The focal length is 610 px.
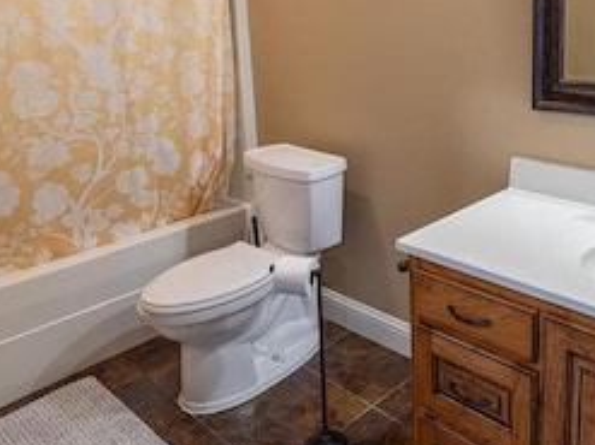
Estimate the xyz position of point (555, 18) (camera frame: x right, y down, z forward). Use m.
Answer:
(0.72, -0.57, 1.53)

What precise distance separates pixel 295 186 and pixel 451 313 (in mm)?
1003

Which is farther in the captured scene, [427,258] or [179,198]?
[179,198]

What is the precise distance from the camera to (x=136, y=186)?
279 cm

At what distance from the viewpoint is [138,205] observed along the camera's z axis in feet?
9.27

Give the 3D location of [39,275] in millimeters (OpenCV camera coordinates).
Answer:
(-885, 153, 2578)

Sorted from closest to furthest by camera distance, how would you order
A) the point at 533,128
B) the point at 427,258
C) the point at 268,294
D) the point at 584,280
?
the point at 584,280 < the point at 427,258 < the point at 533,128 < the point at 268,294

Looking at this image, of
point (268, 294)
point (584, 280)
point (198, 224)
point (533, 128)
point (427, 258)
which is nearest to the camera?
point (584, 280)

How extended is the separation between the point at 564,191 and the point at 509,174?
21 centimetres

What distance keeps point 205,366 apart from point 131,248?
69 cm

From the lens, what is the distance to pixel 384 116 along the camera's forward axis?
2206 millimetres

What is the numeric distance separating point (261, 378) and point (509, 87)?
1373 millimetres

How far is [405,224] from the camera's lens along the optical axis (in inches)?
88.7

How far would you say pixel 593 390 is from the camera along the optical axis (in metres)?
1.19

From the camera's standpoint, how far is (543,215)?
159 cm

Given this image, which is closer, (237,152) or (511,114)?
(511,114)

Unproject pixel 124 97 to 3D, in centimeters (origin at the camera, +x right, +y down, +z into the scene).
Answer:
(-68, -54, 268)

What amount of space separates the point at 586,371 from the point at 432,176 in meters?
1.02

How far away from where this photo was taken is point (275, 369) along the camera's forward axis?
2.45 m

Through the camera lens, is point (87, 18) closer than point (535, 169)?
No

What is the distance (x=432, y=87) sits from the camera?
78.2 inches

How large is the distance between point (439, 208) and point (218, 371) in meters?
0.93

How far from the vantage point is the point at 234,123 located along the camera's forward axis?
2952 mm
